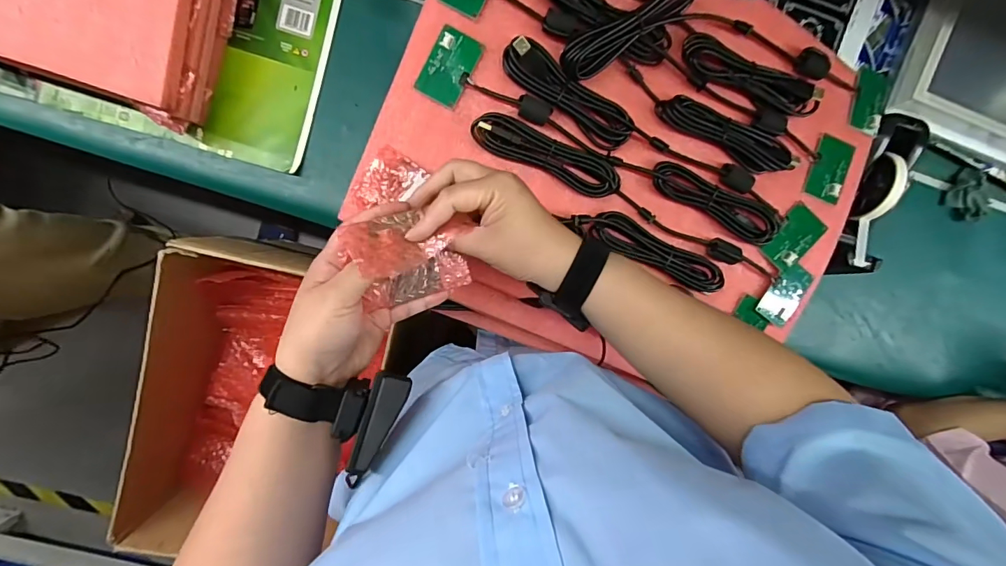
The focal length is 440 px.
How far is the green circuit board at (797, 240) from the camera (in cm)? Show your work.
Endpoints: (814, 213), (770, 261)
True span ≈ 7.1 cm
Apparent span = √((814 − 770)² + (261 − 213)²) = 65 px
Depth = focal length × true span / apparent span = 440 × 7.1 / 65 = 48.1 cm
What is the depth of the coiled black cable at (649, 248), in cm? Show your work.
Endpoints: (591, 218), (722, 287)
True span ≈ 15.6 cm
Apparent span = √((722 − 591)² + (287 − 218)²) = 148 px
Depth = focal length × true span / apparent span = 440 × 15.6 / 148 = 46.4 cm
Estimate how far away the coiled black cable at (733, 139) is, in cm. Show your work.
Endpoints: (661, 100), (791, 169)
True span ≈ 15.4 cm
Apparent span = √((791 − 661)² + (169 − 100)²) = 147 px
Depth = focal length × true span / apparent span = 440 × 15.4 / 147 = 46.1 cm
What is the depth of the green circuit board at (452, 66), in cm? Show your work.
Endpoints: (466, 34), (432, 99)
True span ≈ 7.3 cm
Apparent span = √((466 − 432)² + (99 − 34)²) = 73 px
Depth = focal length × true span / apparent span = 440 × 7.3 / 73 = 44.0 cm
